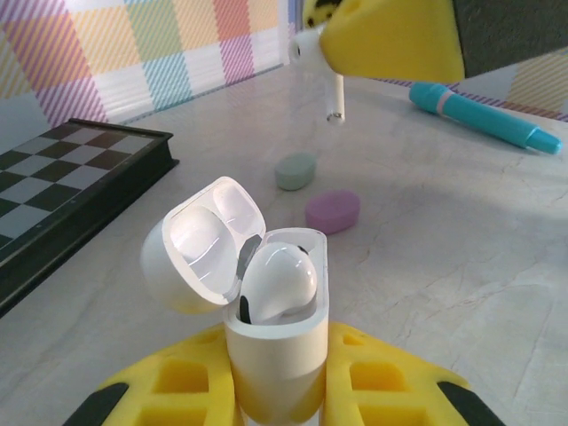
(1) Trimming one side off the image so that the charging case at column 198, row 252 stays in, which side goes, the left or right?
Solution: Right
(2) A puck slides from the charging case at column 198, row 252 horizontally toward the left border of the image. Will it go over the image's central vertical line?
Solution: No
